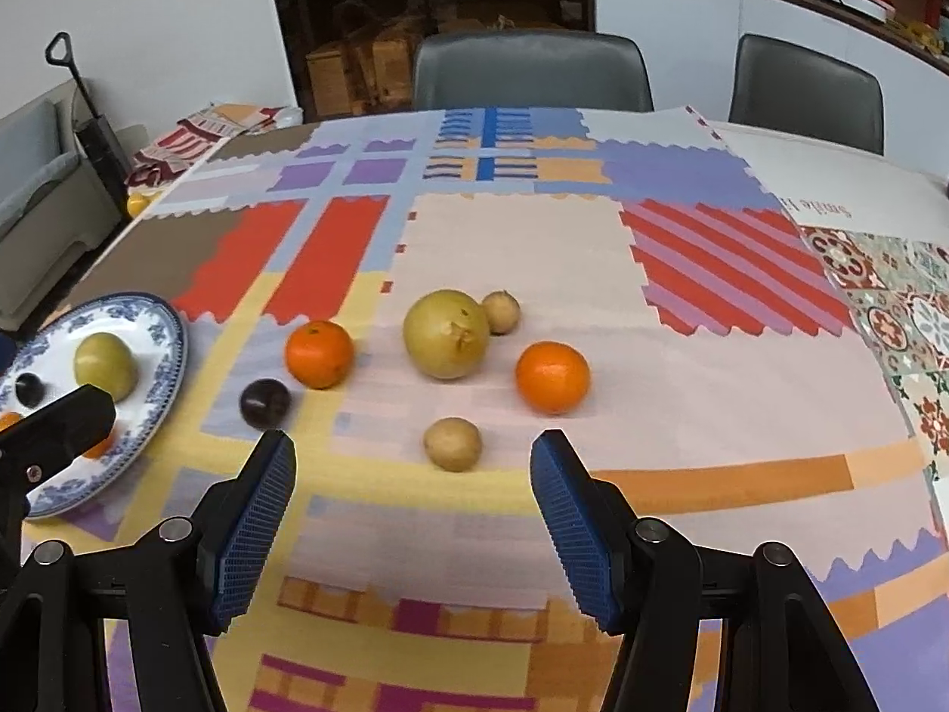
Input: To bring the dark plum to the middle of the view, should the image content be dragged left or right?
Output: right
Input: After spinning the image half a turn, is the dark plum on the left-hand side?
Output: no
